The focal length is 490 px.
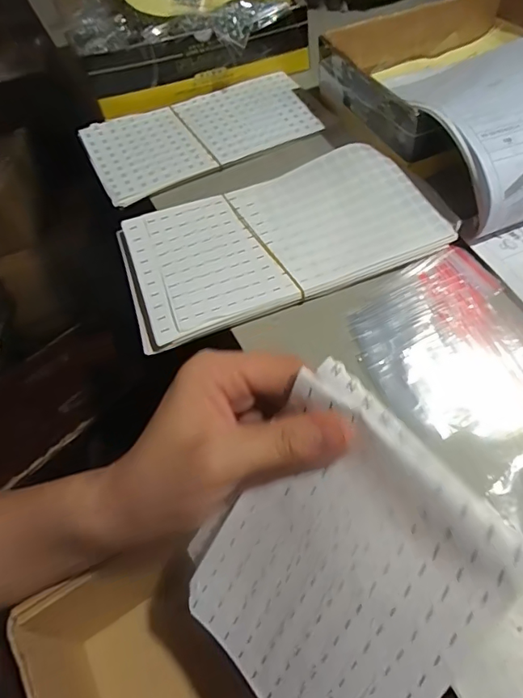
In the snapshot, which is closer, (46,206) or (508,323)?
(508,323)

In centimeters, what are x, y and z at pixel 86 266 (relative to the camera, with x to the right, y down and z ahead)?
(-33.8, -17.1, 100.5)

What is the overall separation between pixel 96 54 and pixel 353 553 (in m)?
0.497

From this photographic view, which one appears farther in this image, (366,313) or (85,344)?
(85,344)

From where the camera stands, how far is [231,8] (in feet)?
1.546

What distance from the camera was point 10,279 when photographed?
0.991m

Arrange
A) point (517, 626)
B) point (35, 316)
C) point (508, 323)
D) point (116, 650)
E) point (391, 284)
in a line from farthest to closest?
1. point (35, 316)
2. point (116, 650)
3. point (391, 284)
4. point (508, 323)
5. point (517, 626)

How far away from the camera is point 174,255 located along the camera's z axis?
392 millimetres

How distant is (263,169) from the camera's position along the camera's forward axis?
478mm

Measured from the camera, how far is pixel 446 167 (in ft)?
1.376

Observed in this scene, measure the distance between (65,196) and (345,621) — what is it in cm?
108.0

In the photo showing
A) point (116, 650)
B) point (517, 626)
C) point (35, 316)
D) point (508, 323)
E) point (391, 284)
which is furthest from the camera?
point (35, 316)

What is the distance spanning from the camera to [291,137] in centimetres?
47.9

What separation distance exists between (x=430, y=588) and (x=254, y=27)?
0.514m

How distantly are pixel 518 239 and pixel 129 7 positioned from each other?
1.428 feet

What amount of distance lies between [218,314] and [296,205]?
122mm

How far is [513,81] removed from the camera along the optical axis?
14.20 inches

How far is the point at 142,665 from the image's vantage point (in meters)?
0.396

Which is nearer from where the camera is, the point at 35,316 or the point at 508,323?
the point at 508,323

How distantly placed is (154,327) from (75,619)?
21.6cm

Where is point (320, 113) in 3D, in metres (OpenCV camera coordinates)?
(0.065, -0.259, 0.507)

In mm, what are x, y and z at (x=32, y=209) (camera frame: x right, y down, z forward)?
(-496, -317, 1120)

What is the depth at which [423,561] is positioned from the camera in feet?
0.709
